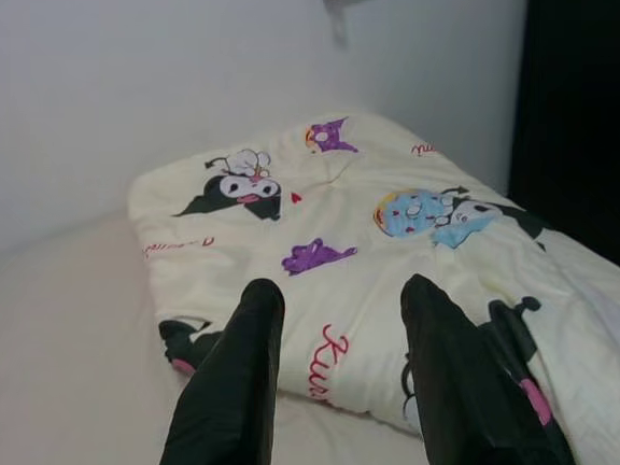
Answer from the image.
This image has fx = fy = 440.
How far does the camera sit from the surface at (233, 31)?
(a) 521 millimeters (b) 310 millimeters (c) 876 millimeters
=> (c) 876 millimeters
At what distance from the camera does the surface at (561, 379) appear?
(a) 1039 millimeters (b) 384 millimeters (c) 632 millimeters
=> (b) 384 millimeters
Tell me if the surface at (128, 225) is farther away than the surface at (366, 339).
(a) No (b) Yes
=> (b) Yes
